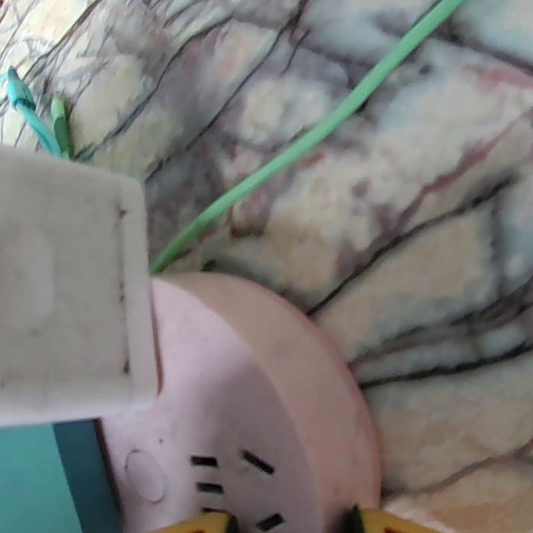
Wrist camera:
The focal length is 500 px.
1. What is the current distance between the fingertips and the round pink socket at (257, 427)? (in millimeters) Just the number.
18
